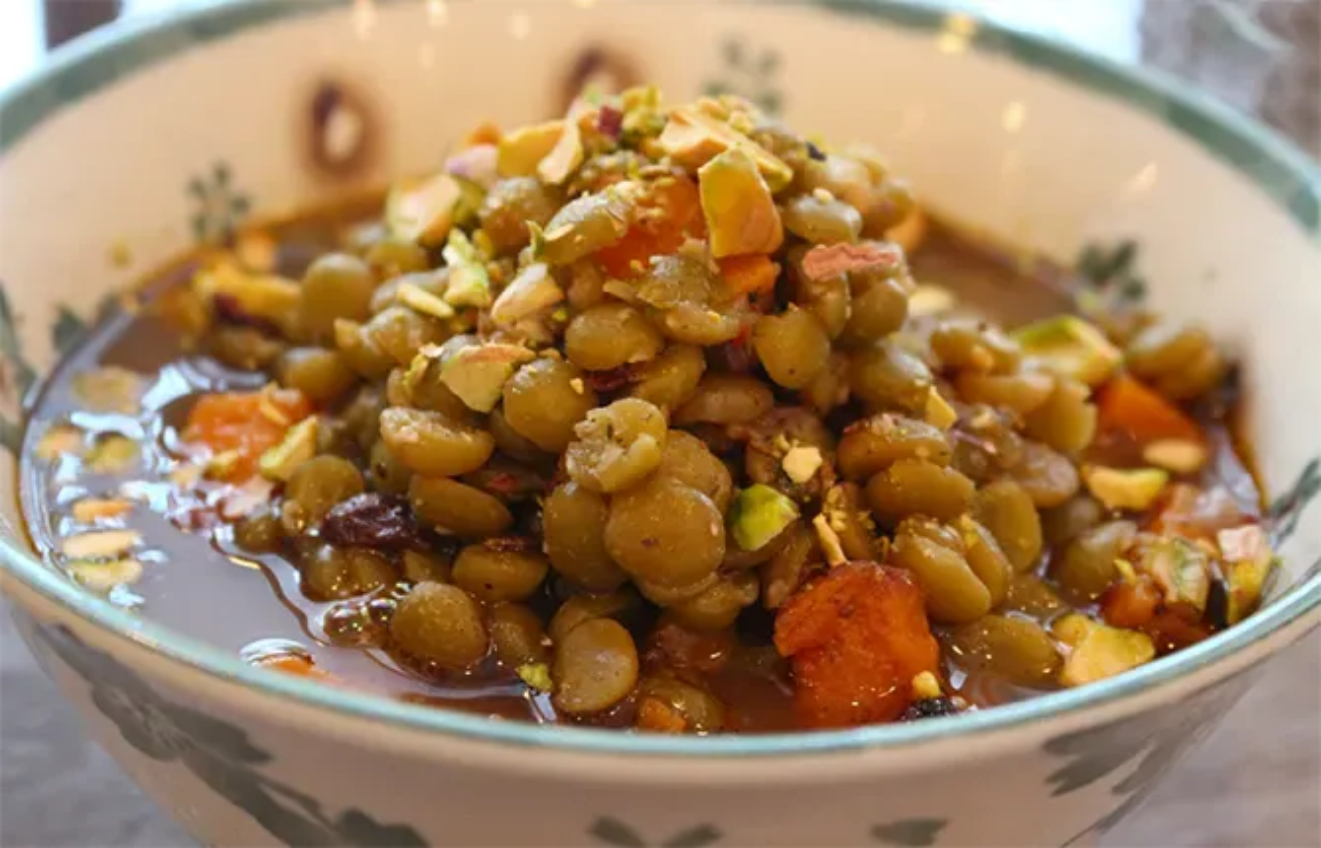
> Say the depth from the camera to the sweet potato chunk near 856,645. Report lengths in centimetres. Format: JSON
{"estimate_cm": 17.5}
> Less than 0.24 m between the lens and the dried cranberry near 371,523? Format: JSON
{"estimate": true}
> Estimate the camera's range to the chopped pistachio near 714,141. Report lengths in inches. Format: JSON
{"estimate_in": 7.3}
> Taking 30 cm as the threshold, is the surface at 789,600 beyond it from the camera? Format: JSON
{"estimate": false}
